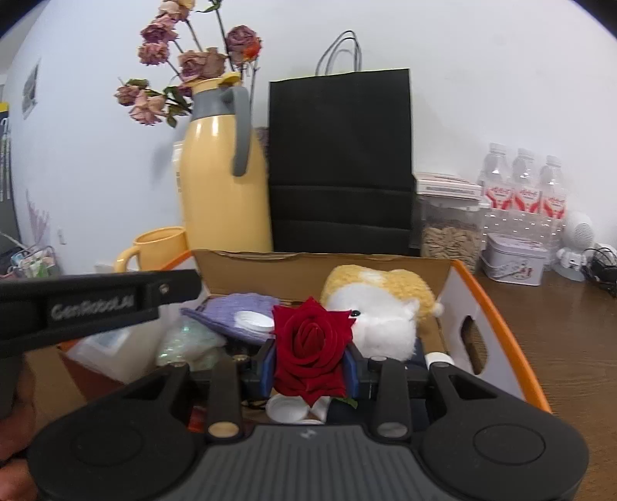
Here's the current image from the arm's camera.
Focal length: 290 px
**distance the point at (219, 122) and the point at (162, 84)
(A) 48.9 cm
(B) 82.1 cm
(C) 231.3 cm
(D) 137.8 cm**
(A)

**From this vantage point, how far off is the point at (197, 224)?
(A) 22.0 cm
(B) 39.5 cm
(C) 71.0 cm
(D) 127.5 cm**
(B)

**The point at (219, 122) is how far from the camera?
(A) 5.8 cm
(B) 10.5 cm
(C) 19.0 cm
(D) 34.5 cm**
(D)

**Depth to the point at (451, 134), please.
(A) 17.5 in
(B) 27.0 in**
(A)

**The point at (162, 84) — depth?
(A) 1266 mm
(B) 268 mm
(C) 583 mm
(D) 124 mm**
(C)

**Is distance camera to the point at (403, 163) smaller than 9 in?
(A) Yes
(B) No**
(B)

